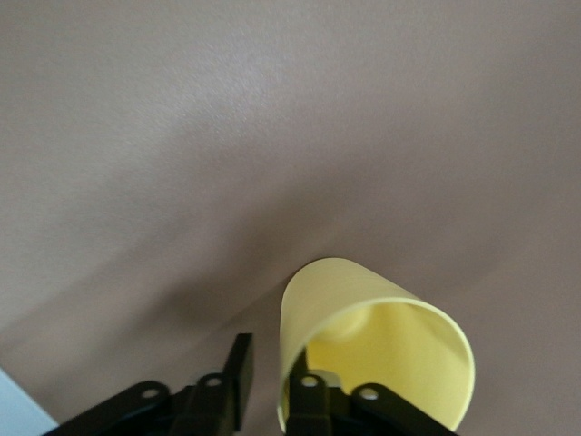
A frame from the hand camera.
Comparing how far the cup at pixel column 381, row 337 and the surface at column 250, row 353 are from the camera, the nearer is the surface at column 250, row 353.
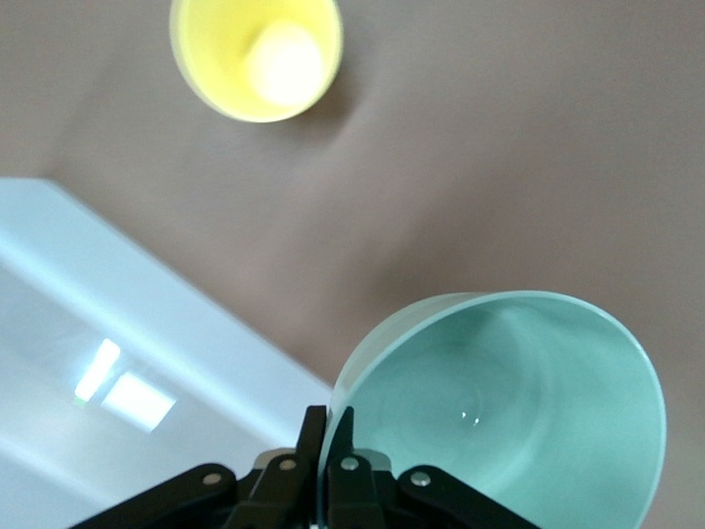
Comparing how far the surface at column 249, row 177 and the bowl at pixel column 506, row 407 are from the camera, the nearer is the bowl at pixel column 506, row 407.
